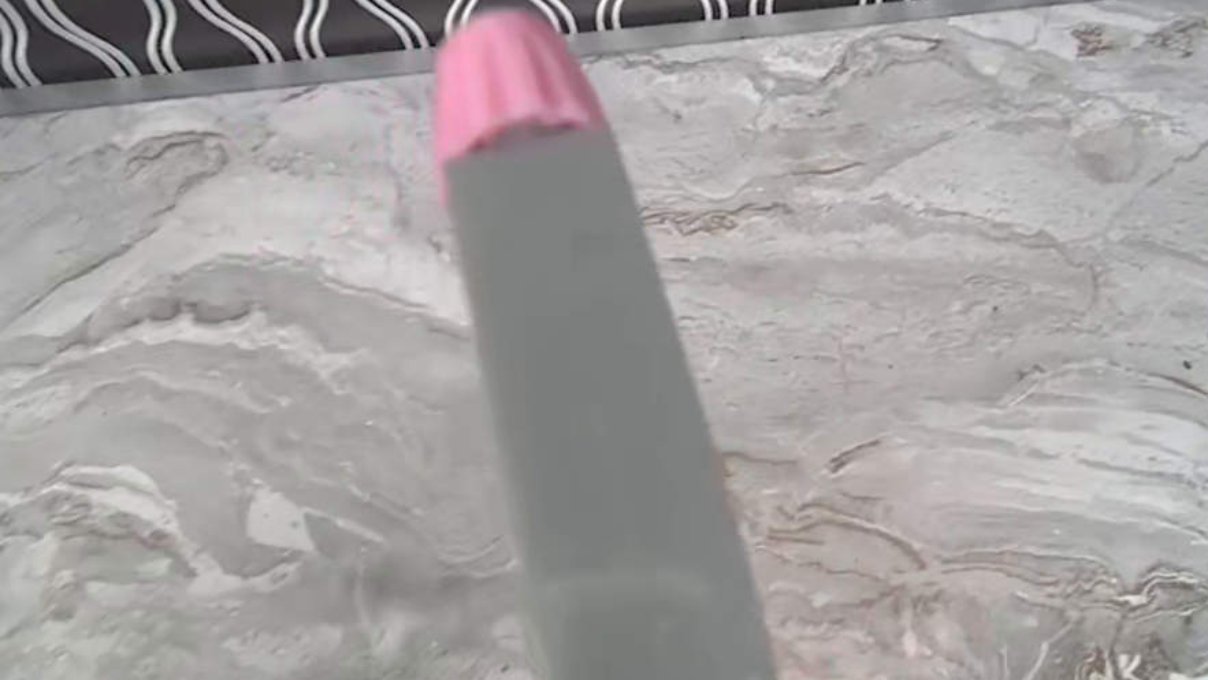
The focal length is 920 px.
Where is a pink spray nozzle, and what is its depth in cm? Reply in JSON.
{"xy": [512, 85], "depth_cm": 8.8}
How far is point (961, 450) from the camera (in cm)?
36.6
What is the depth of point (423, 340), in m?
0.41
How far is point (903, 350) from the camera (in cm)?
38.6
